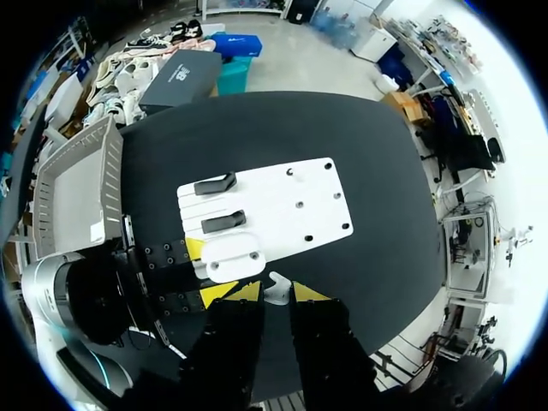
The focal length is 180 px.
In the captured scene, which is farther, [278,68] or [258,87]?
[278,68]

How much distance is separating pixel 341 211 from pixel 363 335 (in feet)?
1.01

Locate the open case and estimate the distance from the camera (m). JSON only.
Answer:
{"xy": [229, 256], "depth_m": 0.128}

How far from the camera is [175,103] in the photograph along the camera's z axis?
1.367 feet

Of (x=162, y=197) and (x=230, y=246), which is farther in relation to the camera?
(x=162, y=197)

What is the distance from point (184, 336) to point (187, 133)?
39.1 centimetres

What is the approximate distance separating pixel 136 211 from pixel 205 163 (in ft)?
0.53

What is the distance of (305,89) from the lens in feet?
4.26

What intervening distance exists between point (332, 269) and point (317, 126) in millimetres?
301

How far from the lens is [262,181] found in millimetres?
306

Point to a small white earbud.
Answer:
[274, 283]

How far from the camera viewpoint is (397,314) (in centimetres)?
35.7

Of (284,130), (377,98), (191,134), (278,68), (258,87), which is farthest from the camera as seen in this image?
(377,98)

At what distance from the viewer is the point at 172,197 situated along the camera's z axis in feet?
0.91

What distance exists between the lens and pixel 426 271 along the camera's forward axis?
0.40m

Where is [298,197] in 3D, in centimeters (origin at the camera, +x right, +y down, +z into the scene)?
(3.6, -3.1, 31.7)

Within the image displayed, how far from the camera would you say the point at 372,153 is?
1.255ft

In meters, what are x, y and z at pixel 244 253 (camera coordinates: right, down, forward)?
(-0.025, 0.029, 0.132)

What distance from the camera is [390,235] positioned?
367 mm
